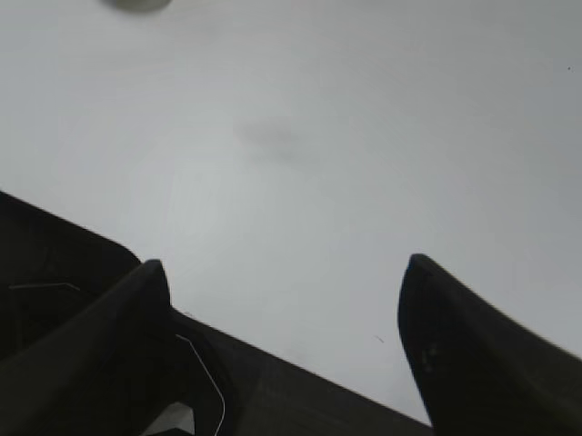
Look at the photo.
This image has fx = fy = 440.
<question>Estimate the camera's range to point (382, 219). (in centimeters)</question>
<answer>30.4</answer>
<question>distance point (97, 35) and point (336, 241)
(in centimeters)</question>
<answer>24.1</answer>
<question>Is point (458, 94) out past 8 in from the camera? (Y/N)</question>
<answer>Y.</answer>
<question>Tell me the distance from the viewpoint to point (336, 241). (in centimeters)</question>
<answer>29.9</answer>
